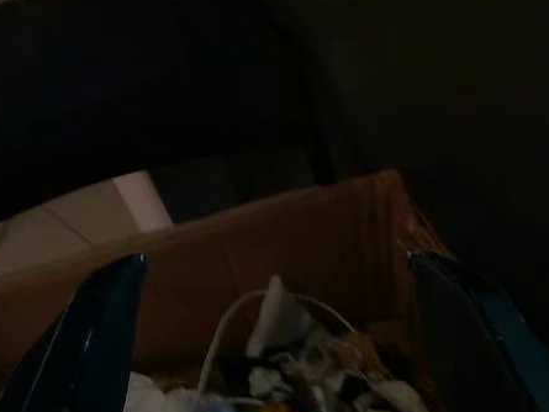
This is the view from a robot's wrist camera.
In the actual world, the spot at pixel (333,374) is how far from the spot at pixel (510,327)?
Approx. 35.3 cm.
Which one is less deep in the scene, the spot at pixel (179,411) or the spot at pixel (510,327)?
The spot at pixel (510,327).
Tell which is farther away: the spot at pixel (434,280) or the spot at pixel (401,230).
The spot at pixel (401,230).
